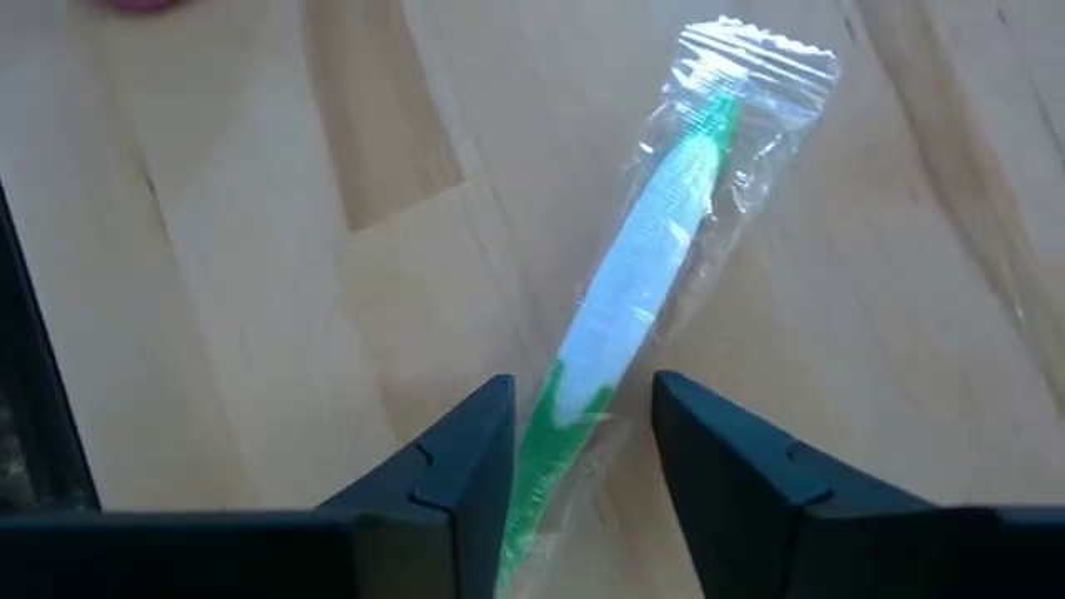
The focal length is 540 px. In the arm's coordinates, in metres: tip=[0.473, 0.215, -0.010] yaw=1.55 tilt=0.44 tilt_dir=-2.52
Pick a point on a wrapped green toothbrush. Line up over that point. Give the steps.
Wrapped green toothbrush: pixel (624, 340)
Where the gripper would land: (595, 389)
Error right in the picture ≈ 0.009 m
Error up in the picture ≈ 0.012 m
Picture right, in the arm's axes = (cos(yaw), sin(yaw)) = (cos(1.55), sin(1.55)) = (0.021, 1.000)
Picture up, in the arm's axes = (-sin(yaw), cos(yaw)) = (-1.000, 0.021)
Move = error right × picture right + error up × picture up = 0.009 × (0.021, 1.000) + 0.012 × (-1.000, 0.021) = (-0.012, 0.009) m
Goal = tip + move = (0.473, 0.215) + (-0.012, 0.009) = (0.461, 0.224) m
Length of the move = √((-0.012)² + 0.009²) = 0.015 m
Lined up before moving (within 0.02 m)? 0.015 < 0.02, so yes
